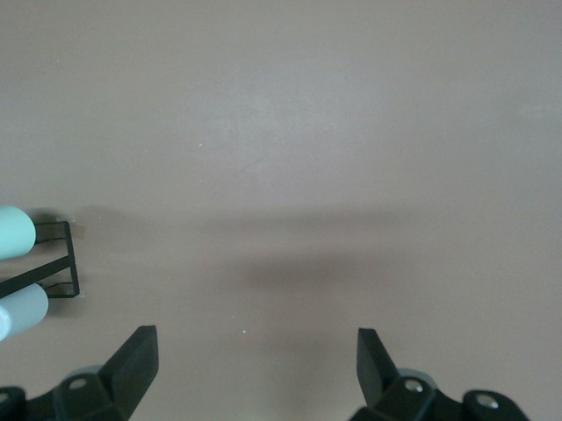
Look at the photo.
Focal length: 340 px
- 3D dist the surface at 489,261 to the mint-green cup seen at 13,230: 73.2 cm
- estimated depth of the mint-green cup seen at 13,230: 45.8 cm
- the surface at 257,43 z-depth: 52.6 cm
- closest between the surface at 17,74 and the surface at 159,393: the surface at 17,74
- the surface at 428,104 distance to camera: 53.8 cm
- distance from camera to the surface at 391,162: 55.2 cm
